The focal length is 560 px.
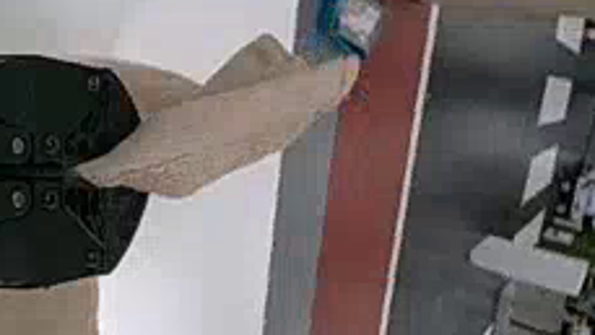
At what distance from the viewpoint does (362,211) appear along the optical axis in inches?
111.83

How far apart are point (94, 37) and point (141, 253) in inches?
6.50

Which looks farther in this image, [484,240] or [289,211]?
[484,240]

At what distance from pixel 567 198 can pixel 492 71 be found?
5.55 meters

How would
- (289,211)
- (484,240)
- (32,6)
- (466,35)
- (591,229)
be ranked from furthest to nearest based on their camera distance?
1. (591,229)
2. (484,240)
3. (466,35)
4. (289,211)
5. (32,6)

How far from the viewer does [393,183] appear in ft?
9.95

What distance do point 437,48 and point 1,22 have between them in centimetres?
308.2

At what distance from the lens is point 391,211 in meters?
3.09

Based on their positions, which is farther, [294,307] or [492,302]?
[492,302]

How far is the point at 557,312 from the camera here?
6791mm

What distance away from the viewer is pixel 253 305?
23.00 inches

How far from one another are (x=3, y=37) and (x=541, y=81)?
610.6 centimetres

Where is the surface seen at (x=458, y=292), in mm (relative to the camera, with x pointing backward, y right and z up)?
(-4637, 1358, -1050)

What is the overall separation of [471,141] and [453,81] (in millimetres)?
747

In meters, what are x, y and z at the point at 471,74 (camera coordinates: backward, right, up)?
(-3.779, 1.194, 0.640)

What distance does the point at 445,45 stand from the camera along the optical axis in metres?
3.27

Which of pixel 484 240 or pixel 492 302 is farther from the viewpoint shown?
pixel 492 302

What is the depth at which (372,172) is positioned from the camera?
2818 mm

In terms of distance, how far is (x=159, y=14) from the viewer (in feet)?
1.33

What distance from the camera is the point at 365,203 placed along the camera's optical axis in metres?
2.84

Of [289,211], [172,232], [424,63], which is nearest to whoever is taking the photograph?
[172,232]

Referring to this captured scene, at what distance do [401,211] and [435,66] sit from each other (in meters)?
0.86

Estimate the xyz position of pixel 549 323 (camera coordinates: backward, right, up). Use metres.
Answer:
(-6.736, 3.129, -1.937)
